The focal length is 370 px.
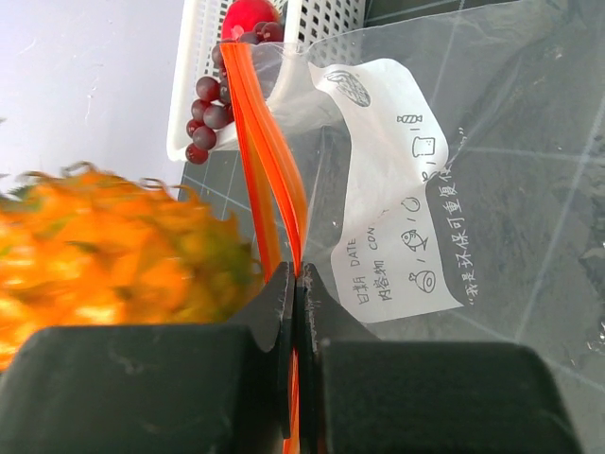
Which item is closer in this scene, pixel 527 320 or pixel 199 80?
pixel 527 320

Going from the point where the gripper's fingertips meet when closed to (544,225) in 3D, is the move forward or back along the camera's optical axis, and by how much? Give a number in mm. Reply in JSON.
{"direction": "forward", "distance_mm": 56}

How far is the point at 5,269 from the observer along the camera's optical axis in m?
0.124

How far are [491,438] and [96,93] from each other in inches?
30.21

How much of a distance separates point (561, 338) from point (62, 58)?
0.756 m

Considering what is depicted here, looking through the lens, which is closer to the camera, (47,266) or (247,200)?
(47,266)

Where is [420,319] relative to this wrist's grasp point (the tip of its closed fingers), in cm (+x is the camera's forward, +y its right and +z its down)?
(10.4, 8.3, 4.6)

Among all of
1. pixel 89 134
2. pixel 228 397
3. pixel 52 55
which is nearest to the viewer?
pixel 228 397

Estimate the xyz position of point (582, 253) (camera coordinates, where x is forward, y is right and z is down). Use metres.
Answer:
(0.190, 0.144, 0.014)

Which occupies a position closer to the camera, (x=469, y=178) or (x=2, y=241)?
(x=2, y=241)

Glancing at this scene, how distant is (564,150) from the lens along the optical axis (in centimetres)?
20.2

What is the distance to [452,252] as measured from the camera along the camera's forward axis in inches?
9.47

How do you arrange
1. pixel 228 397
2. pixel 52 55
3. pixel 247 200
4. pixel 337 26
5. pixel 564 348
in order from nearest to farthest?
pixel 228 397
pixel 564 348
pixel 337 26
pixel 247 200
pixel 52 55

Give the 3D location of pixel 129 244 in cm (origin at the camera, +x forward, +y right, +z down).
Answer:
(13.4, -6.3, 0.7)

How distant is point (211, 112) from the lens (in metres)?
0.306

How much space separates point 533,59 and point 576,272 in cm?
12.9

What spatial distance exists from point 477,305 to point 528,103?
0.127m

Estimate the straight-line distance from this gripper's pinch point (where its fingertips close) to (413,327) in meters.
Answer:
0.144

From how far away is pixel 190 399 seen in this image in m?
0.030

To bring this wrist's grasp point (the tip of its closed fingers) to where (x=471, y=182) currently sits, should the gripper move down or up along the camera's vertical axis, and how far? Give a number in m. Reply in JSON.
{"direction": "up", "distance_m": 0.047}

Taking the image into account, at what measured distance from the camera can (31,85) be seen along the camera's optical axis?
59.6cm

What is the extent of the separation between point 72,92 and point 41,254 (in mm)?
634

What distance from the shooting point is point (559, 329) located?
0.194 metres

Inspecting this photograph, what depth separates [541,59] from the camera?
0.218m

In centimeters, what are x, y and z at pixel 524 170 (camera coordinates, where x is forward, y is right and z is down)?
(21.8, 13.1, -3.3)

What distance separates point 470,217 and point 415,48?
0.470 ft

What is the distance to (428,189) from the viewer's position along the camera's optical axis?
10.12 inches
